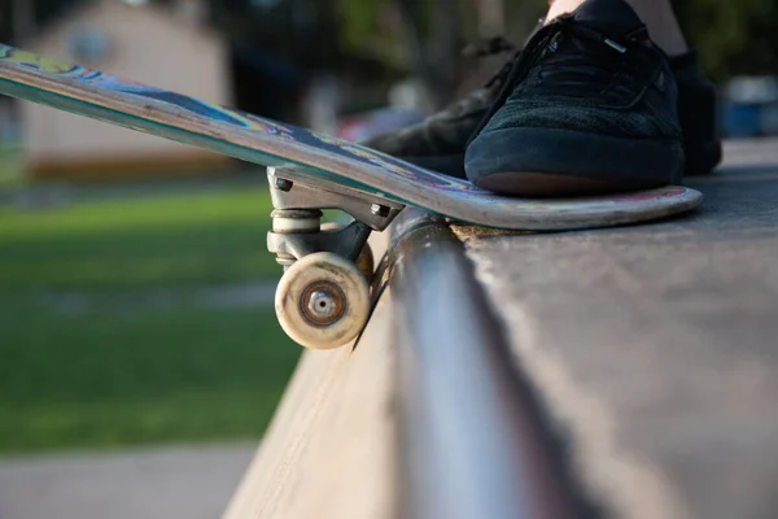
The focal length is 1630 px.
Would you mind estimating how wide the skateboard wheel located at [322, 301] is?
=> Somewhere near 5.1 cm.
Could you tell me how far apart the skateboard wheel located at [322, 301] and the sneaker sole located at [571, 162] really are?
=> Looks like 19.2 cm.
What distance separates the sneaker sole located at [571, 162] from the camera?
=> Roughly 96.2 cm from the viewpoint.
